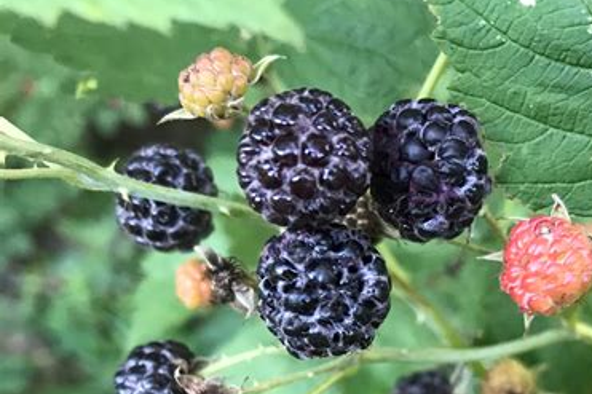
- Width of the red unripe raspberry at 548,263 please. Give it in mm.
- ~11 millimetres
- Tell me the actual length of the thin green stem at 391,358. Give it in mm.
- ~46 millimetres
